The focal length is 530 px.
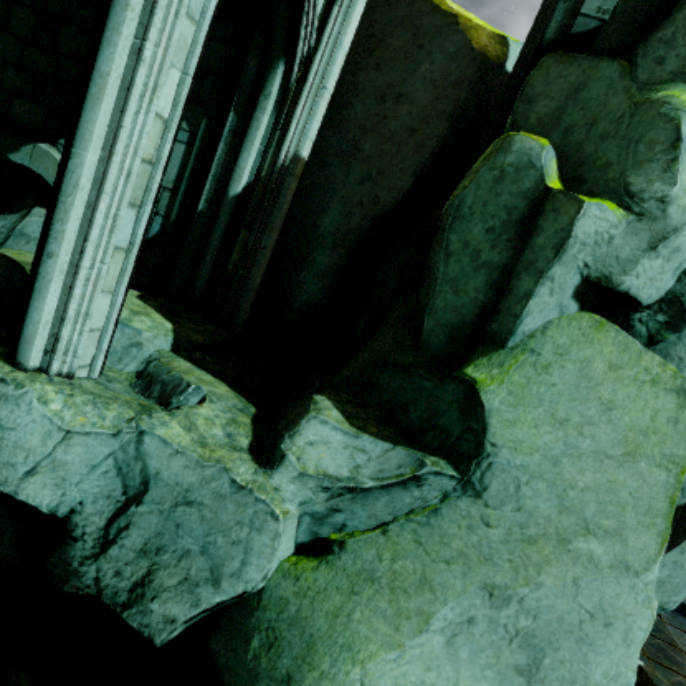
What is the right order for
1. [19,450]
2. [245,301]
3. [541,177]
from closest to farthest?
1. [19,450]
2. [541,177]
3. [245,301]

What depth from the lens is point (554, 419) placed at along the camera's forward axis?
448 centimetres

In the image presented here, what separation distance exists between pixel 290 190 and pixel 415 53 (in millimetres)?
2692

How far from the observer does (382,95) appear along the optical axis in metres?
7.80

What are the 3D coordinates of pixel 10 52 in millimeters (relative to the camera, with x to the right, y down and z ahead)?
(-5055, -4365, 8011)

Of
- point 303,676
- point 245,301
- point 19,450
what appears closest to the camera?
point 303,676

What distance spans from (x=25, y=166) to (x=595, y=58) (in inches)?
303

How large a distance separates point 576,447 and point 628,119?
9.39ft

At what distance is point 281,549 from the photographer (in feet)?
14.8

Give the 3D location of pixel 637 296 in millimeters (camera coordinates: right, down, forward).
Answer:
(2478, -365, 4738)

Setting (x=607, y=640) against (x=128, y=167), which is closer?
(x=607, y=640)

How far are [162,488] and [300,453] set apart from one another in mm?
1273

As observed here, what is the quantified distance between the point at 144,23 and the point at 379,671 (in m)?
5.48

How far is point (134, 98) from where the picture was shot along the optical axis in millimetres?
4411

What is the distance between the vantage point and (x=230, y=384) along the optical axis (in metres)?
6.17

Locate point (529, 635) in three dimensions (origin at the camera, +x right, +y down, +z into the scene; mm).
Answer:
(1453, 2313, 4104)

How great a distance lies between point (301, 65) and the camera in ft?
23.1

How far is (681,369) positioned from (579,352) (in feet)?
3.04

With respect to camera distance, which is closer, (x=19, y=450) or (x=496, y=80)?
(x=19, y=450)

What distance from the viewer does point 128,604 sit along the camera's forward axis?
4626mm

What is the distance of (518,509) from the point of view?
4.31m

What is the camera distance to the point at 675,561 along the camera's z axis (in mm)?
8053

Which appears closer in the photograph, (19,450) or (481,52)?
(19,450)
